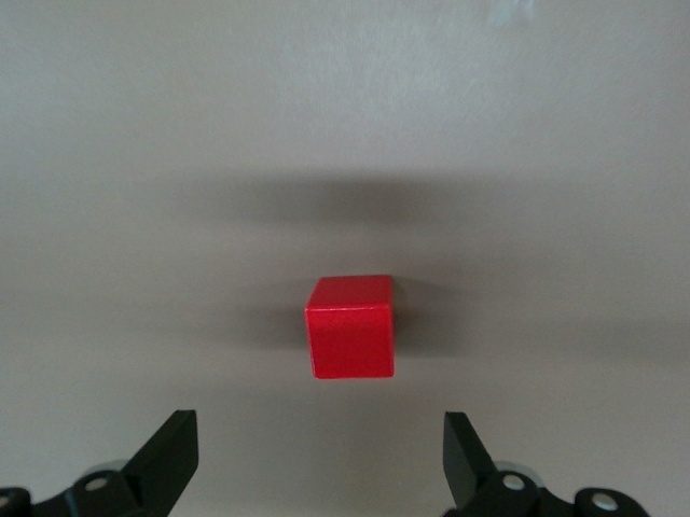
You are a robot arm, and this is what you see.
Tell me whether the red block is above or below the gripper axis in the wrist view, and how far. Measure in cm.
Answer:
Up 2.7 cm.
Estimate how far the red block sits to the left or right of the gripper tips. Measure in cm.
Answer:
Right 1.0 cm.
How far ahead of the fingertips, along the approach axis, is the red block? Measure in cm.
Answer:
7.8 cm.
